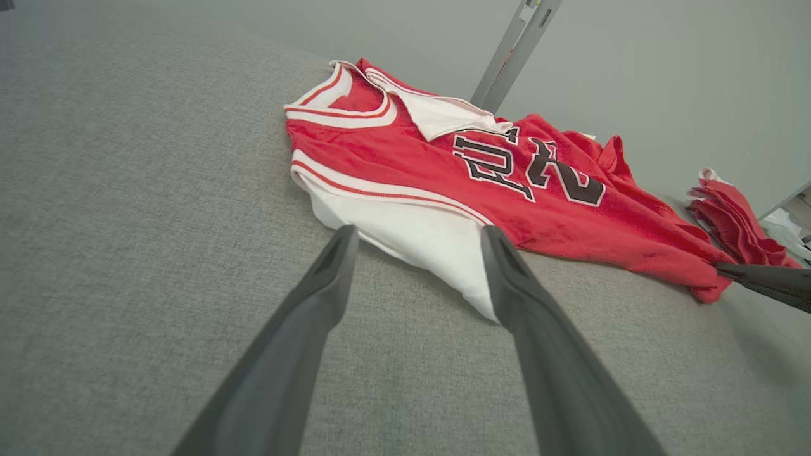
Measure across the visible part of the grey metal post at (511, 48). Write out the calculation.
Actual span ≈ 7.1 cm
Edges: (500, 42), (528, 58)
Apparent span = sqrt((528 - 500)^2 + (58 - 42)^2) = 32 px
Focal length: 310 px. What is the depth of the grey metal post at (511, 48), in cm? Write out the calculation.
Distance = focal length * actual span / apparent span = 310 * 7.1 / 32 = 68.8 cm
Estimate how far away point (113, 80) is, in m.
0.211
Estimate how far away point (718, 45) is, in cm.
63.4
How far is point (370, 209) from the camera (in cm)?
18.9
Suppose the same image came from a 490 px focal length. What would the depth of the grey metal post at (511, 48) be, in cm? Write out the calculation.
Distance = focal length * actual span / apparent span = 490 * 7.1 / 32 = 108.7 cm
